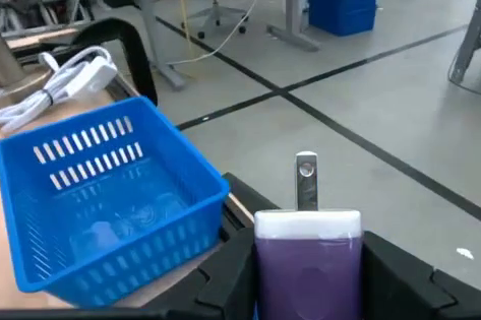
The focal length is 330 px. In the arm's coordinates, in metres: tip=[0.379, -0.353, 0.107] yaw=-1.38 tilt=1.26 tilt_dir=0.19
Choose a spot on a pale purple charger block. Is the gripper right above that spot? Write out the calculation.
Pale purple charger block: at (307, 272)
Where the gripper would land: (302, 240)
Offset right in the image ≈ -0.001 m
Offset up in the image ≈ -0.024 m
Image right, in the arm's axes = (cos(yaw), sin(yaw)) = (cos(-1.38), sin(-1.38)) = (0.190, -0.982)
Image up, in the arm's axes = (-sin(yaw), cos(yaw)) = (0.982, 0.190)
Move = offset right · image right + offset up · image up = -0.001 · (0.190, -0.982) + (-0.024) · (0.982, 0.190) = (-0.024, -0.004) m
Goal = tip + move = (0.379, -0.353) + (-0.024, -0.004) = (0.355, -0.357) m
Length of the move = √((-0.024)² + (-0.004)²) = 0.024 m
Lined up (within 0.02 m)? 0.024 ≥ 0.02, so no
